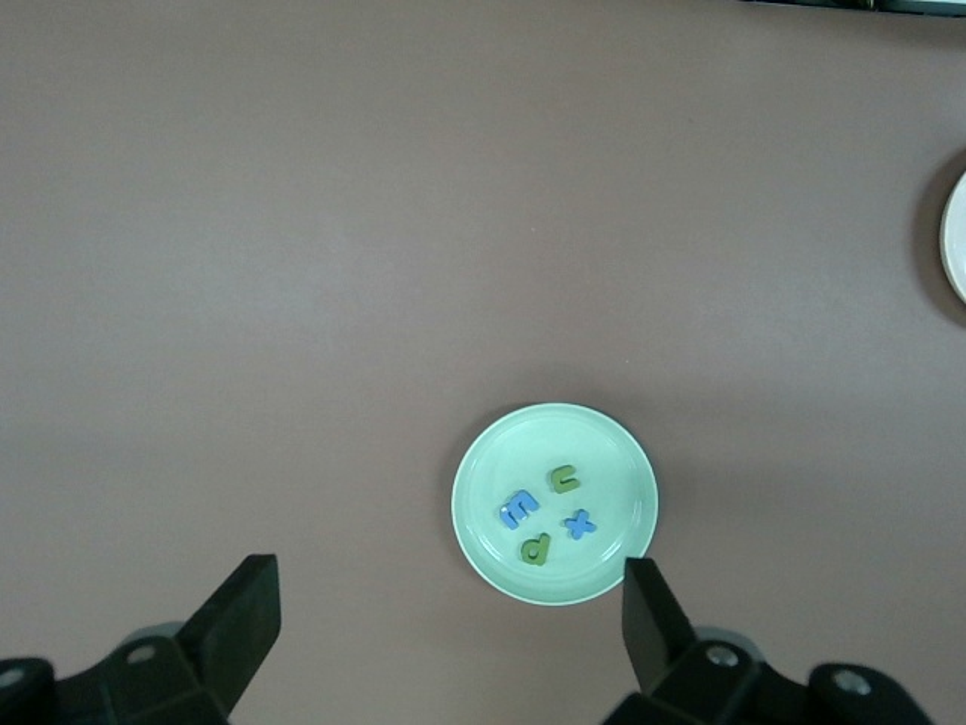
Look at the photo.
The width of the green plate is 200 mm.
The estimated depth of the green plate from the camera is 586 mm.
